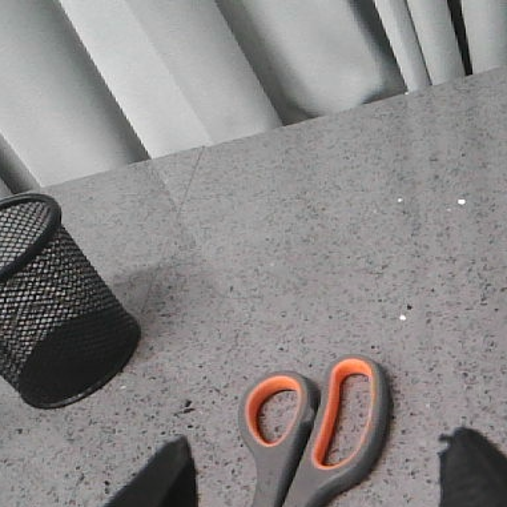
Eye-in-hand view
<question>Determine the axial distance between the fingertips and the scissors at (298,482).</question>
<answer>14.3 centimeters</answer>
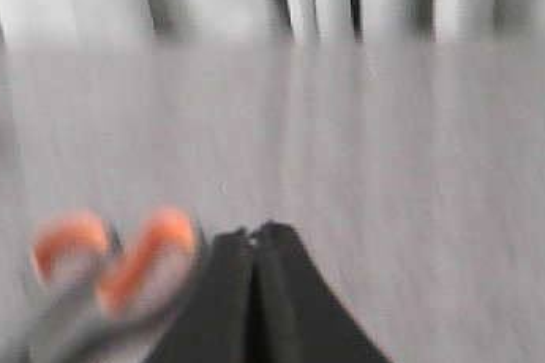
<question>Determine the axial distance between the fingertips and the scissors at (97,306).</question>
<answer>13.8 centimeters</answer>
